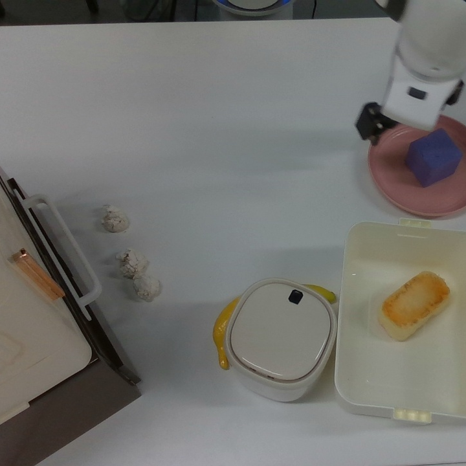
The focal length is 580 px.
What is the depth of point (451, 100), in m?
0.821
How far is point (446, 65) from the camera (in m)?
0.634
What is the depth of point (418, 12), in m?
0.592
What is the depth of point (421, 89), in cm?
68.5
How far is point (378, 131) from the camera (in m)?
0.820
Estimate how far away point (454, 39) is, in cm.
58.2
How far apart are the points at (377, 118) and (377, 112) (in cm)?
1.0
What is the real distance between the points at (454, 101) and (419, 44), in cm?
23.1
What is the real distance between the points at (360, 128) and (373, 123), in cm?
4.1
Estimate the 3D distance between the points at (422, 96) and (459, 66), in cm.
5.2
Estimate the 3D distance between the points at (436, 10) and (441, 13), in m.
0.006
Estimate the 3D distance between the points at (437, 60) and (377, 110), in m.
0.157
